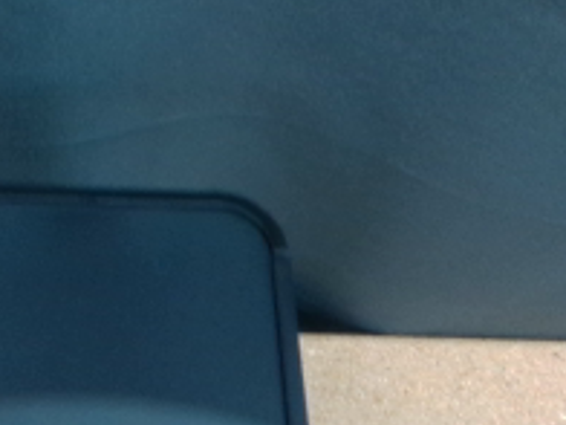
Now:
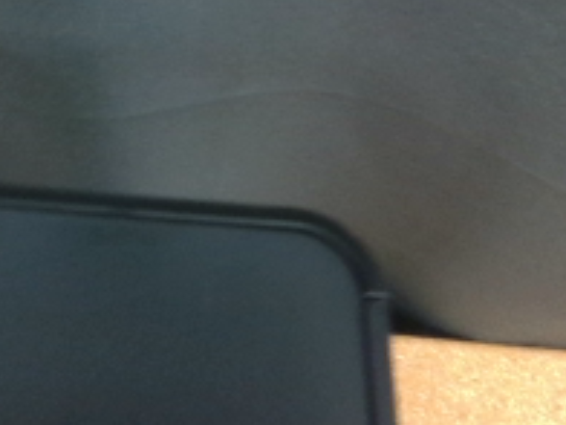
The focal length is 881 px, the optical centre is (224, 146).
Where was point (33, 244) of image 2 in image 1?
[25, 223]
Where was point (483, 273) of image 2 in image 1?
[387, 269]
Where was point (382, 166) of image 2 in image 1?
[295, 177]
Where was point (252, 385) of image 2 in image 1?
[197, 317]
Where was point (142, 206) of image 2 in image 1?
[107, 193]
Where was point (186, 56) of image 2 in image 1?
[126, 87]
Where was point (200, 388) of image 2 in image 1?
[159, 320]
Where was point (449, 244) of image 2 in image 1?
[356, 244]
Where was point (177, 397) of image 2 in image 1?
[142, 327]
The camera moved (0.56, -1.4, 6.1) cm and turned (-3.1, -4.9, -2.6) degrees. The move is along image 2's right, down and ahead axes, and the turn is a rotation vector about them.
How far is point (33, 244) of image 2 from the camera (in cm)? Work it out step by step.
Same point in image 1: (25, 223)
Lens distortion: small
Corrected for the turn = (25, 223) rotated by (3.1, 4.9, 2.6) degrees = (101, 167)
Shift in y = 167 − 244 = -77 px
Pixels from centre = 167 − 146 = 21 px
Depth = (focal length × move down − pixels from centre × move ahead) / shift = (881 × (-1.4) − 21 × 6.1) / (-77) = (-1233.4 − 128.1) / (-77) = -1361.5 / (-77) = 17.7 cm
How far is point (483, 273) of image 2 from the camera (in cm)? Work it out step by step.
Same point in image 1: (387, 269)
Lens distortion: small
Corrected for the turn = (387, 269) rotated by (3.1, 4.9, 2.6) degrees = (460, 232)
Shift in y = 232 − 273 = -41 px
Pixels from centre = 232 − 146 = 86 px
Depth = (focal length × move down − pixels from centre × move ahead) / shift = (881 × (-1.4) − 86 × 6.1) / (-41) = (-1233.4 − 524.6) / (-41) = -1758 / (-41) = 42.9 cm
